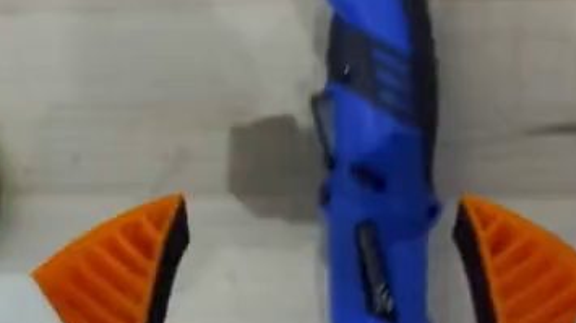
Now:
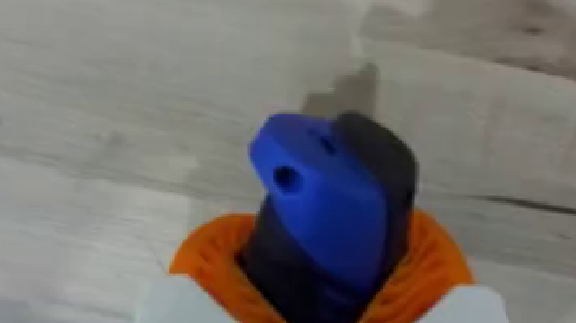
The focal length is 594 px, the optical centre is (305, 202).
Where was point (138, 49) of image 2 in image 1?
[193, 61]
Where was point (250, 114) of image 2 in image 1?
[298, 99]
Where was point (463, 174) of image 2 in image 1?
[503, 112]
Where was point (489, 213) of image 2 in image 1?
[537, 146]
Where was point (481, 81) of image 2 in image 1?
[496, 19]
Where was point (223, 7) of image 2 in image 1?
[260, 5]
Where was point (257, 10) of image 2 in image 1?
[290, 1]
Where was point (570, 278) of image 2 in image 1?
out of view
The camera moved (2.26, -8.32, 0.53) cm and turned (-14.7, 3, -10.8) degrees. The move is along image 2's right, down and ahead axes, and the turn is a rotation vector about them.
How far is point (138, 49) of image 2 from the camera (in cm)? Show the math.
In image 1: (193, 61)
Lens distortion: small
Corrected for the turn = (193, 61) rotated by (14.7, -3, 10.8) degrees = (194, -141)
Disparity in y = -141 − 49 = -190 px
Pixels from centre = -141 − 202 = -343 px
Depth = (focal length × move down − pixels from centre × move ahead) ÷ disparity = (594 × (-8.32) − (-343) × 0.53) ÷ (-190) = (-4942.08 − (-181.79)) ÷ (-190) = -4760.29 ÷ (-190) = 25.1 cm
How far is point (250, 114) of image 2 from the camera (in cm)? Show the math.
In image 1: (298, 99)
Lens distortion: small
Corrected for the turn = (298, 99) rotated by (14.7, -3, 10.8) degrees = (301, -71)
Disparity in y = -71 − 114 = -185 px
Pixels from centre = -71 − 202 = -273 px
Depth = (focal length × move down − pixels from centre × move ahead) ÷ disparity = (594 × (-8.32) − (-273) × 0.53) ÷ (-185) = (-4942.08 − (-144.69)) ÷ (-185) = -4797.39 ÷ (-185) = 25.9 cm
